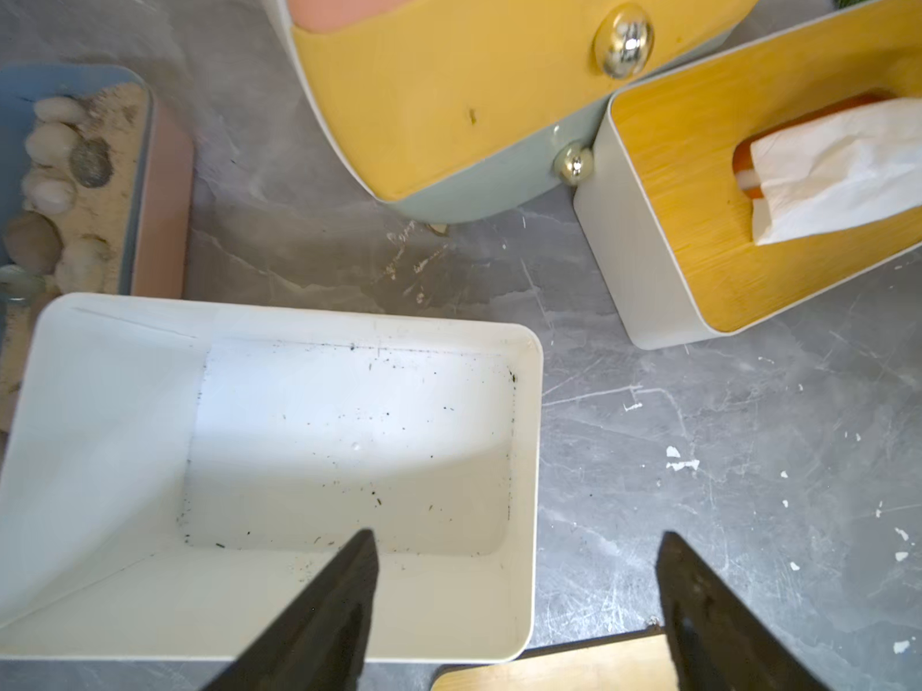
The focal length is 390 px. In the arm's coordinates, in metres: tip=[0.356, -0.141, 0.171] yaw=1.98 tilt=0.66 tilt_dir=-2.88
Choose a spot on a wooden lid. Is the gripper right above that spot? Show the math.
Wooden lid: at (673, 176)
Going straight down, the gripper lands at: (484, 463)
Offset right in the image ≈ 0.088 m
Offset up in the image ≈ 0.138 m
Image right, in the arm's axes = (cos(yaw), sin(yaw)) = (cos(1.98), sin(1.98)) = (-0.398, 0.917)
Image up, in the arm's axes = (-sin(yaw), cos(yaw)) = (-0.917, -0.398)
Move = offset right * image right + offset up * image up = 0.088 * (-0.398, 0.917) + 0.138 * (-0.917, -0.398) = (-0.162, 0.026) m
New position = tip + move = (0.356, -0.141) + (-0.162, 0.026) = (0.194, -0.115) m
Length of the move = sqrt((-0.162)^2 + 0.026^2) = 0.164 m
Lined up (within 0.02 m)? 0.164 >= 0.02, so no
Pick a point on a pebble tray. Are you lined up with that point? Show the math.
Pebble tray: at (73, 176)
Going straight down, the gripper lands at: (484, 463)
Offset right in the image ≈ -0.247 m
Offset up in the image ≈ 0.160 m
Image right, in the arm's axes = (cos(yaw), sin(yaw)) = (cos(1.98), sin(1.98)) = (-0.398, 0.917)
Image up, in the arm's axes = (-sin(yaw), cos(yaw)) = (-0.917, -0.398)
Move = offset right * image right + offset up * image up = -0.247 * (-0.398, 0.917) + 0.160 * (-0.917, -0.398) = (-0.048, -0.290) m
New position = tip + move = (0.356, -0.141) + (-0.048, -0.290) = (0.308, -0.431) m
Length of the move = sqrt((-0.048)^2 + (-0.290)^2) = 0.294 m
Lined up (within 0.02 m)? 0.294 >= 0.02, so no
